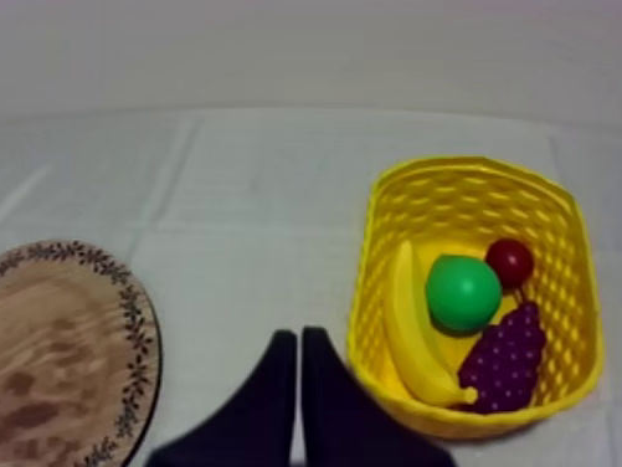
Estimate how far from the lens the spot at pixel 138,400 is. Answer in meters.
0.366 m from the camera.
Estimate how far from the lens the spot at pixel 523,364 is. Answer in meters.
0.334 m from the camera.
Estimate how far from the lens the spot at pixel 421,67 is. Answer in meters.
0.546 m from the camera.
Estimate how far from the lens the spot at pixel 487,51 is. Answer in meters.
0.518 m from the camera.
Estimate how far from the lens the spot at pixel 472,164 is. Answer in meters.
0.390 m from the camera.
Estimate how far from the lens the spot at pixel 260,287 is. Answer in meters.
0.441 m from the camera.
